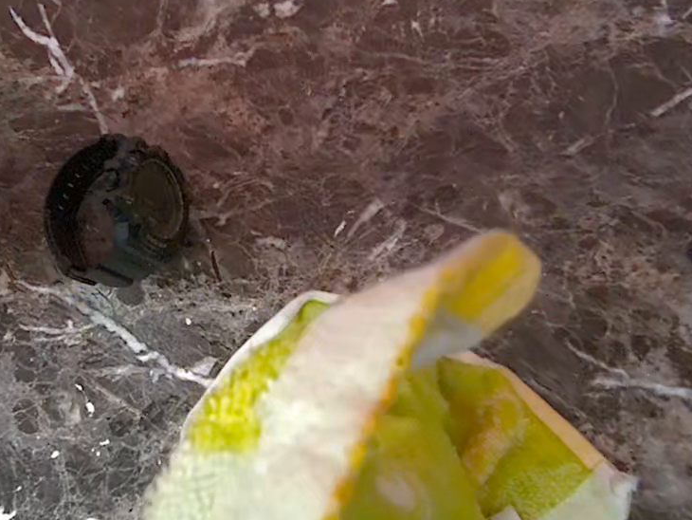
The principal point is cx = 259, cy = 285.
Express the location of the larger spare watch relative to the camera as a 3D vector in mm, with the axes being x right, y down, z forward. -67, -40, 302
